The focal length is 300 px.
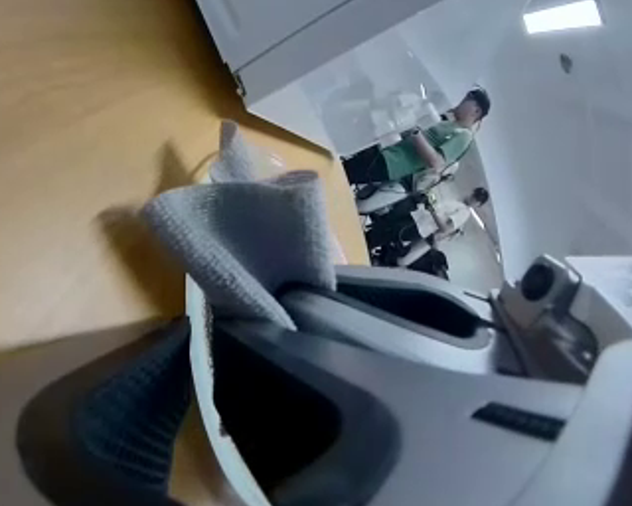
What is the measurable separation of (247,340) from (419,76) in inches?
11.56

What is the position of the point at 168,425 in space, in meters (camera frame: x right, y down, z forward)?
(-0.045, 0.064, 0.094)

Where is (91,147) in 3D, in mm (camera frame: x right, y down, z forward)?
(-85, -39, 88)

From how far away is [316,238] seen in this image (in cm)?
12.4

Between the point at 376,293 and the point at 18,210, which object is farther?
the point at 376,293

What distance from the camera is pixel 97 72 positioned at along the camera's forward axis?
0.094 m

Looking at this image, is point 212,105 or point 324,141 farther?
point 324,141

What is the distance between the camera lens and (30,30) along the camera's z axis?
5.9 centimetres

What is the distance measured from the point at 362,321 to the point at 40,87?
5.99 inches

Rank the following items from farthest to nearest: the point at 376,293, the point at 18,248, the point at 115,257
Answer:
the point at 376,293, the point at 115,257, the point at 18,248

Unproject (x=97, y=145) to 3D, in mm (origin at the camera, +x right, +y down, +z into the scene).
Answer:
(-84, -41, 91)

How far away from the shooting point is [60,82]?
7.4cm

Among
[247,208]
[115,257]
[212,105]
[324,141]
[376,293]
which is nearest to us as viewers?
[115,257]

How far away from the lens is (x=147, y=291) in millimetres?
106

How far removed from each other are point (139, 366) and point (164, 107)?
13.6 centimetres

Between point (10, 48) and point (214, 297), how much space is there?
0.128 m

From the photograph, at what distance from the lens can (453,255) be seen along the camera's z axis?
4.785 meters

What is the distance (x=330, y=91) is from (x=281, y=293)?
174 mm

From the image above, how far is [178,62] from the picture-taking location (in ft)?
0.526

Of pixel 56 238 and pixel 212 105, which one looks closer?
pixel 56 238

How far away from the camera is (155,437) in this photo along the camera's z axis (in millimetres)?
85

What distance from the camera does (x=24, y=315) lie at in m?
0.059

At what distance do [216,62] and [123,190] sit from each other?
0.183 meters
